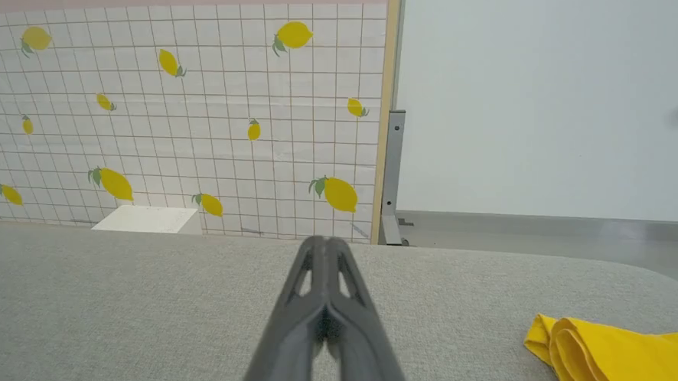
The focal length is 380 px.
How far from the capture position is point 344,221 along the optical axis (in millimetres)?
959

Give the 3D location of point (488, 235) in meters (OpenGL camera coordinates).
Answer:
(0.445, -0.136, -1.154)

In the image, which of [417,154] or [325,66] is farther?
[417,154]

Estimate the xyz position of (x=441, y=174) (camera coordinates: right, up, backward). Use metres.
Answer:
(0.288, 0.041, -1.087)

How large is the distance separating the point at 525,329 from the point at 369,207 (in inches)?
25.20

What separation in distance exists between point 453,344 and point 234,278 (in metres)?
0.20

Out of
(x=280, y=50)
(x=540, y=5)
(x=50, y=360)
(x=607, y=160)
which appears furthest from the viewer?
(x=607, y=160)

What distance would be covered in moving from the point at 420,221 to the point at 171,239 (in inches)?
33.22

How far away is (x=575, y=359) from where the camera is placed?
245 mm

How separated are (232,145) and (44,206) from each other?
62.0cm

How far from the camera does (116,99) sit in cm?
86.9

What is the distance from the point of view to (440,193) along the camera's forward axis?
1.11 m

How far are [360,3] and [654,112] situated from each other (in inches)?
31.28

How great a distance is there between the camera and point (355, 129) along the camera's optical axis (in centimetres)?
86.6

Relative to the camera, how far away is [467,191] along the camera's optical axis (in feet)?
3.62

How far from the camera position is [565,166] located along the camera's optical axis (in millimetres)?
1058

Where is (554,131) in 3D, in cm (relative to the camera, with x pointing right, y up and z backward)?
(55.5, 15.1, -102.0)

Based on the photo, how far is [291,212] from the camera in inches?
37.84

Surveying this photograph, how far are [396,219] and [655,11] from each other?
77.2 cm

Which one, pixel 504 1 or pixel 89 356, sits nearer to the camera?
pixel 89 356

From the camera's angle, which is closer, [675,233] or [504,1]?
[504,1]

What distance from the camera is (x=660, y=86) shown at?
961mm

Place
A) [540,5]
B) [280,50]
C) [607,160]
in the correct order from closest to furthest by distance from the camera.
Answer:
[280,50], [540,5], [607,160]
